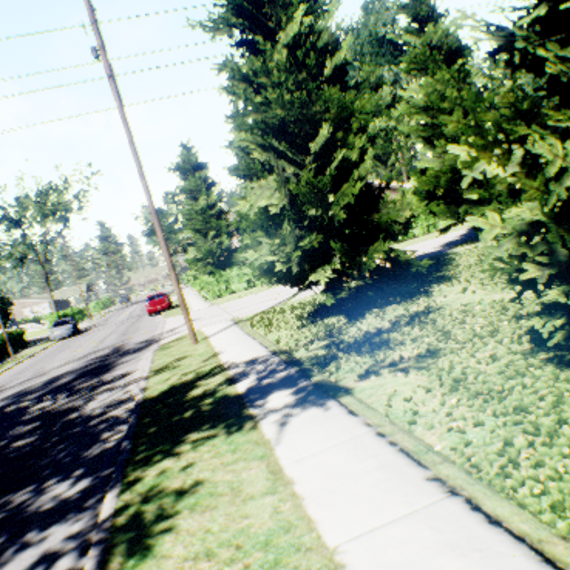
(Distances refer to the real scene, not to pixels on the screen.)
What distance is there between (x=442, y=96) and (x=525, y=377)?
62.5 ft

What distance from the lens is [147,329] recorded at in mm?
28313

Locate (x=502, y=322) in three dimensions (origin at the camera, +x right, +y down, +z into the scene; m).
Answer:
(3.96, 0.67, 8.79)

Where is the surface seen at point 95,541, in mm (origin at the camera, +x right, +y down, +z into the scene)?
(-1952, 2651, 5150)

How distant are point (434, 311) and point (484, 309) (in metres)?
1.77

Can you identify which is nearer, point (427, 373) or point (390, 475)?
point (390, 475)

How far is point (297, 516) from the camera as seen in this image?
445 centimetres

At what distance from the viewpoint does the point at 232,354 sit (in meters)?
13.1

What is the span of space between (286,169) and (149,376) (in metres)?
6.72

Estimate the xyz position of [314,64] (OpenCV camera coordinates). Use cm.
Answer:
(83, -599, 1346)

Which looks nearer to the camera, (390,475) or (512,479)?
(512,479)

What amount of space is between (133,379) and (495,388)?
10.9 m

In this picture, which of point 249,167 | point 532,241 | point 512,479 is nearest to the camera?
point 512,479

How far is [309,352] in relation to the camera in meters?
11.1

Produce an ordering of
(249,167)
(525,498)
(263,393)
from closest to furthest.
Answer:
(525,498) → (263,393) → (249,167)

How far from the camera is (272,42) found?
13.3m

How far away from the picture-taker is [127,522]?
5341mm

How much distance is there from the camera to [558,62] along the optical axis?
4776 millimetres

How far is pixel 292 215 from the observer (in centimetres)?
1336

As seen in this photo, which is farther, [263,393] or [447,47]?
[447,47]

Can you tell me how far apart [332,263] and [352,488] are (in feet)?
26.4

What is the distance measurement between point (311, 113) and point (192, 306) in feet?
80.6

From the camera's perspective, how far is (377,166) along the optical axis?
7733 centimetres
